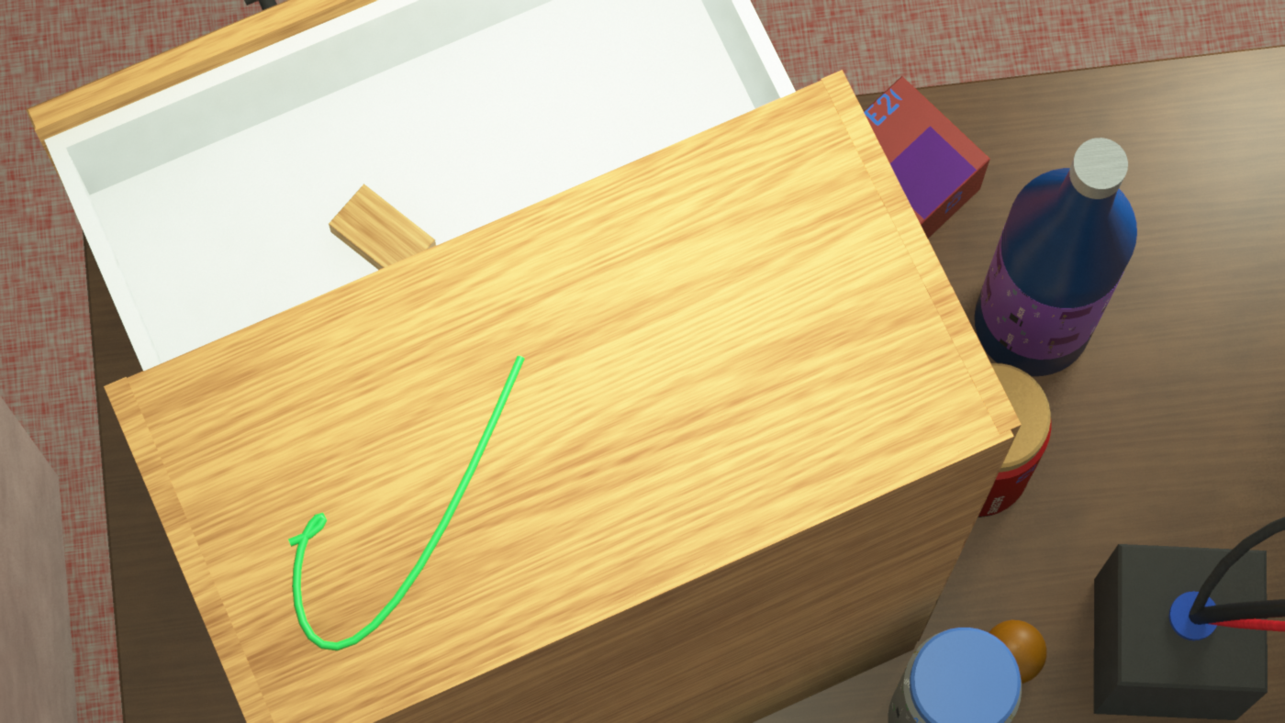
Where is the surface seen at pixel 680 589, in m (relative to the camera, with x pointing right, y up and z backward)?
(0.018, -0.105, -1.459)

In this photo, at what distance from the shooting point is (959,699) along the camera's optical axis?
1.83 metres

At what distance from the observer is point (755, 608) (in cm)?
159.3

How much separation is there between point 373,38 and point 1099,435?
2.118ft

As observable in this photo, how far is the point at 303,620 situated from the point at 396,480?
0.257 feet

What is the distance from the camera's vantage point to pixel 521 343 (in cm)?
148.0

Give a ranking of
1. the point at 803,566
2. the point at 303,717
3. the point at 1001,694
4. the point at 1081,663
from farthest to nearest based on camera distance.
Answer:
1. the point at 1081,663
2. the point at 1001,694
3. the point at 803,566
4. the point at 303,717

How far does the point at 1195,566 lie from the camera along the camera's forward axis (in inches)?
74.30

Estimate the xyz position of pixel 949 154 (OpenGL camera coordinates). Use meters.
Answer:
(0.194, 0.131, -2.004)

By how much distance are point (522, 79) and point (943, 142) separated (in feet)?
1.50

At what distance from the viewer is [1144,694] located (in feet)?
6.21

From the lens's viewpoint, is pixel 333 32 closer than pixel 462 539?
No

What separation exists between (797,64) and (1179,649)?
1.13 meters

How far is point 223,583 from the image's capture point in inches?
57.00

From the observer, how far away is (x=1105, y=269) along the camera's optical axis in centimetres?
184.0

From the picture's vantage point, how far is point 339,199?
5.267ft

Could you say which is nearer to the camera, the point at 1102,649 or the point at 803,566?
the point at 803,566
